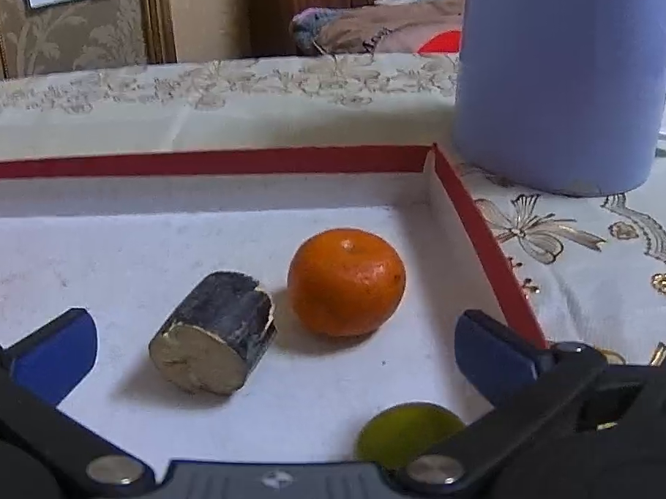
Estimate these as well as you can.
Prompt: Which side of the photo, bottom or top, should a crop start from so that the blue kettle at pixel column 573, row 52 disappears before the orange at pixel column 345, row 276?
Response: top

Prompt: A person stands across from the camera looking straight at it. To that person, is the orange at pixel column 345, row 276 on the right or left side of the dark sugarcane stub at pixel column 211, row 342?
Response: left

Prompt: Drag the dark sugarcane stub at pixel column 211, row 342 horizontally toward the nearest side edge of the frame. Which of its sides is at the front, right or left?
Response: left

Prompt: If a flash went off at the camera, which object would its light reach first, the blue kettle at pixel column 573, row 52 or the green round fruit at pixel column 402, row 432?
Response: the green round fruit

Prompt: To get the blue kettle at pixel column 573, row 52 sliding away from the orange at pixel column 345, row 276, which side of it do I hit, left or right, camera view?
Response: left

